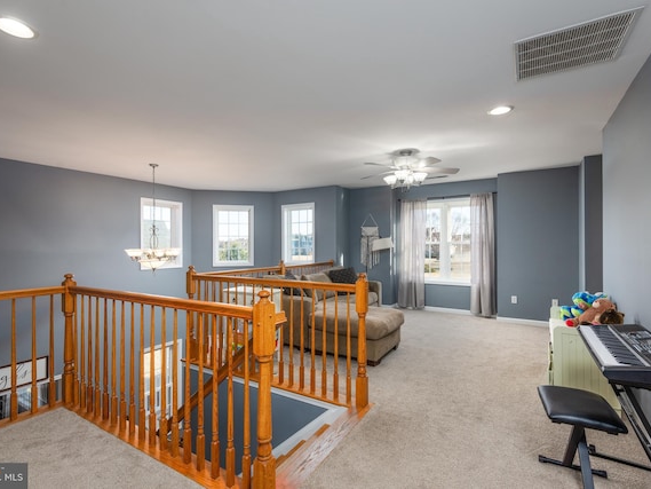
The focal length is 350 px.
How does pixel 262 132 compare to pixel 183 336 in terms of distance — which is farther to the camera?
pixel 183 336

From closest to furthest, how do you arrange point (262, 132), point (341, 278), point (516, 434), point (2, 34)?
point (2, 34) → point (516, 434) → point (262, 132) → point (341, 278)

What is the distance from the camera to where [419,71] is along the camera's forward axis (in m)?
2.28

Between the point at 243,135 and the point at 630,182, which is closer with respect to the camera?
the point at 630,182

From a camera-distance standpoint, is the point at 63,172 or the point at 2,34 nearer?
the point at 2,34

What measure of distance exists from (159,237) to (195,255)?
31.0 inches

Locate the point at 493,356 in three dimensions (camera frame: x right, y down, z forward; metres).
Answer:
(1.91, 1.28, 4.00)

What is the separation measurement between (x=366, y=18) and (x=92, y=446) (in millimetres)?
2974

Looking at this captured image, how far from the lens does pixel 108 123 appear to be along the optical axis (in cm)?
309

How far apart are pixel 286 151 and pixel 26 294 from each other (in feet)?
9.42

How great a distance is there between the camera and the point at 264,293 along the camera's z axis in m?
1.70

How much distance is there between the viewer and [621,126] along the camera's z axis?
2830 mm

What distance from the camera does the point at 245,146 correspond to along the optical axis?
3.92m

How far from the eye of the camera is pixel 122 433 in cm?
229

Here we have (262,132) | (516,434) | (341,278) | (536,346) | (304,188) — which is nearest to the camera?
(516,434)

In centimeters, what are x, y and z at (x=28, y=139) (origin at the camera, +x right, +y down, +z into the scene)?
(-312, -110, 351)

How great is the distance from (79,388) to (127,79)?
2395mm

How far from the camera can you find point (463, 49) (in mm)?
2035

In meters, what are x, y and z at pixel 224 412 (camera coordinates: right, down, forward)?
(-1.12, 1.87, 3.80)

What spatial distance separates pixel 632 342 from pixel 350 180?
4.77 meters

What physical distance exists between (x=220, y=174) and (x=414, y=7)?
437cm

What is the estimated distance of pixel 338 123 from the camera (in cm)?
321

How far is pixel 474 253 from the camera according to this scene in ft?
20.0
